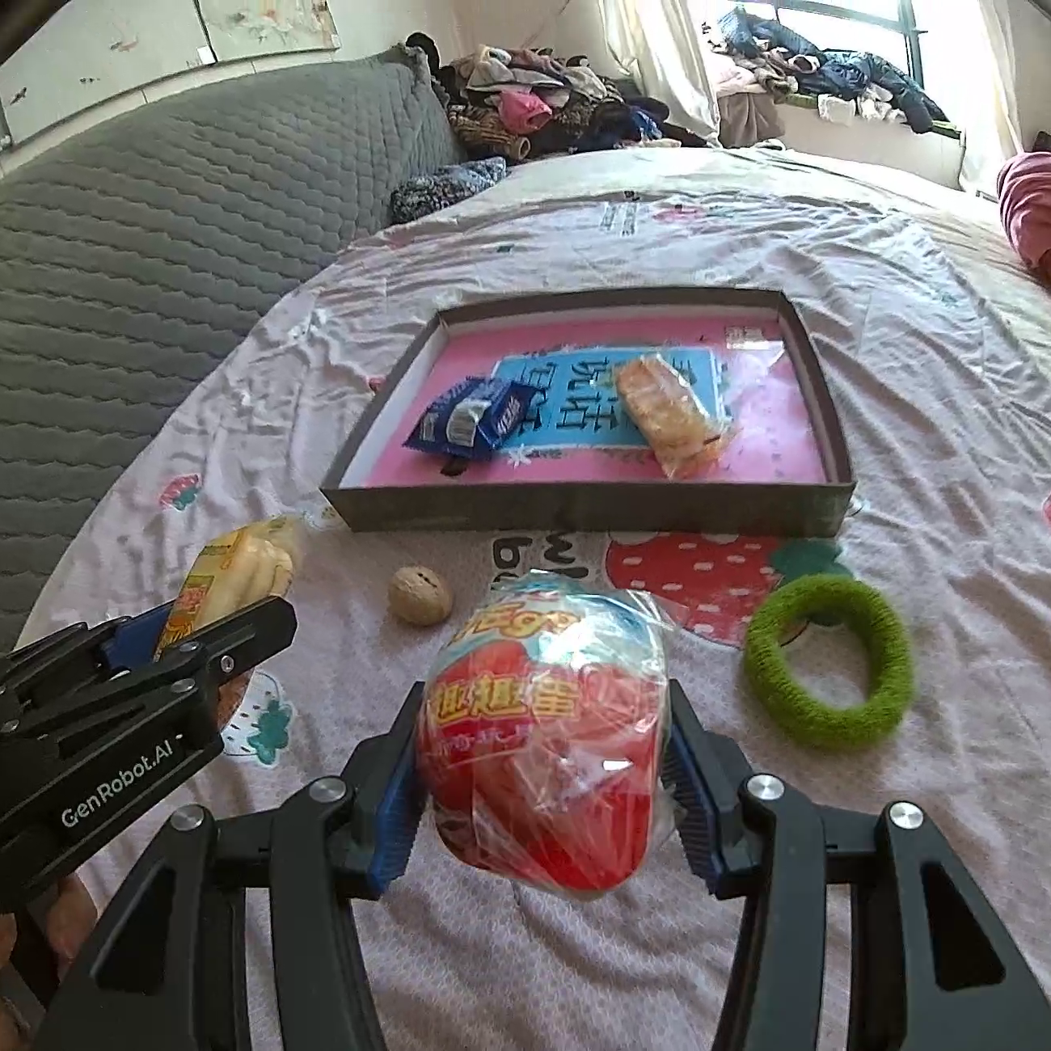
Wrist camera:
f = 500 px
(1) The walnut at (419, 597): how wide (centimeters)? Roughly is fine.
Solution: 3 cm
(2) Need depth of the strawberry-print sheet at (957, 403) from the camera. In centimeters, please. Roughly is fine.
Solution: 26 cm
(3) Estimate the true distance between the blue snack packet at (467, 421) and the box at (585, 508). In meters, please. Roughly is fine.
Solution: 0.10 m
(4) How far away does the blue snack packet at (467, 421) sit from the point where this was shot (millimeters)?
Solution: 300 mm
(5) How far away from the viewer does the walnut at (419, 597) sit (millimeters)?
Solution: 244 mm
